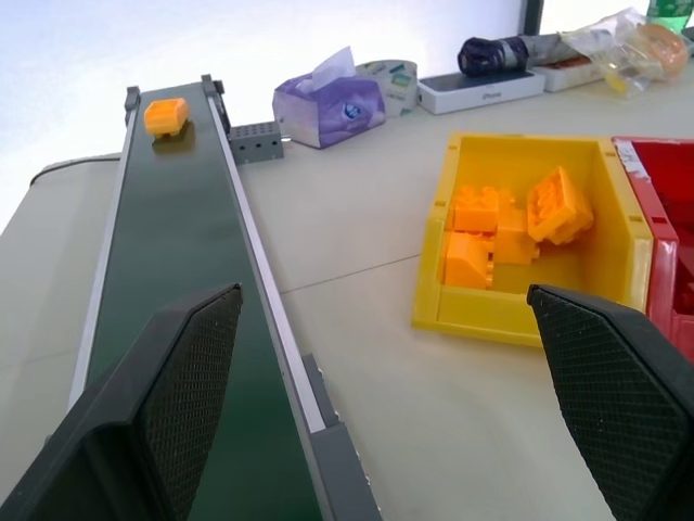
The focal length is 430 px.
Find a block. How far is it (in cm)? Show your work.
Position in the image: (165, 114)
Opposite edges: (145, 120), (187, 115)
Size in the image = sqrt((187 - 145)^2 + (120 - 115)^2) = 42 px
Real size ≈ 4.4 cm
Distance = focal length * real size / size in the image = 430 * 4.4 / 42 = 45.0 cm
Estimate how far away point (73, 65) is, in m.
0.639
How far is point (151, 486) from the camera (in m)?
0.060
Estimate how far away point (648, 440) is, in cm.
6.3
